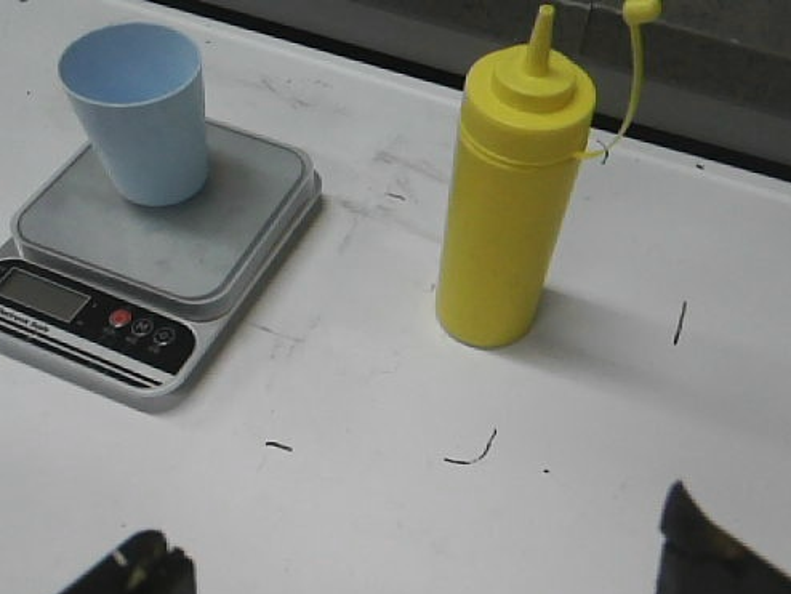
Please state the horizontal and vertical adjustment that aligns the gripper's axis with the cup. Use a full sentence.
You point straight at the cup after moving 16.4 cm to the left and 6.7 cm up.
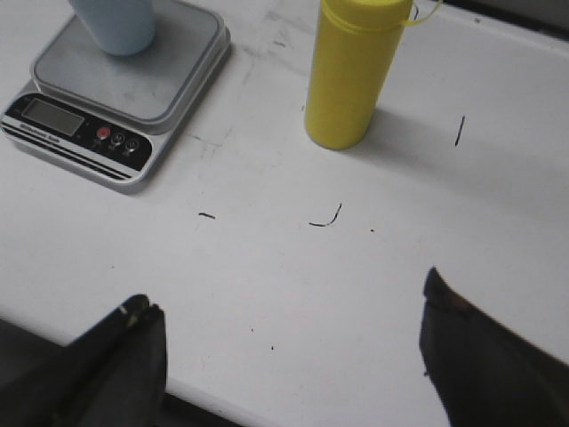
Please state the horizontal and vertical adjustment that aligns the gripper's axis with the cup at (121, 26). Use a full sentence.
You point straight at the cup at (121, 26) after moving 14.0 cm to the left and 8.0 cm up.
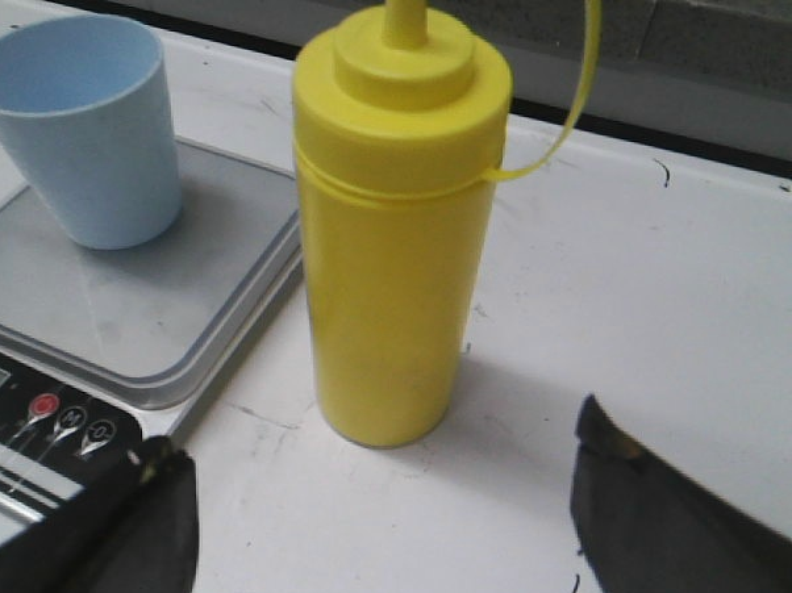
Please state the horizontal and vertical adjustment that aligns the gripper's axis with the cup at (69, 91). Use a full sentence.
You point straight at the cup at (69, 91) after moving 13.6 cm to the left and 5.6 cm up.
